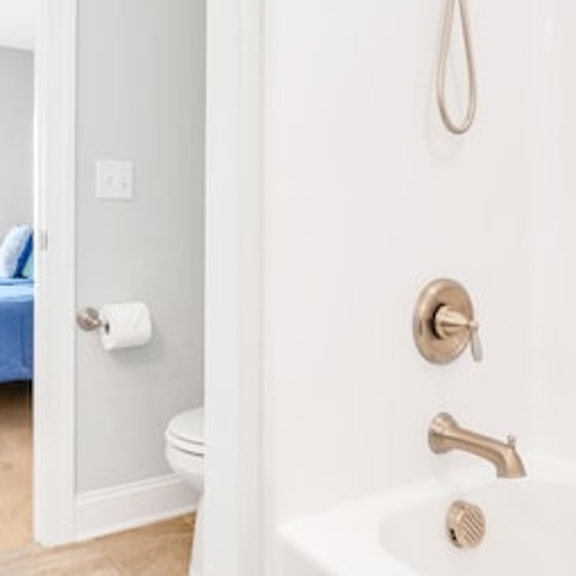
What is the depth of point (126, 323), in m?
1.891
